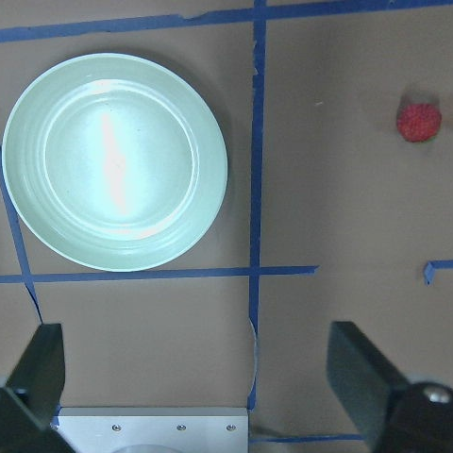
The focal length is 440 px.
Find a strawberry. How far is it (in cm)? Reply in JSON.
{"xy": [418, 122], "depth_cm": 34.8}
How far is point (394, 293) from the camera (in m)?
0.446
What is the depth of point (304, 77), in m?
0.364
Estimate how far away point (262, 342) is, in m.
0.483
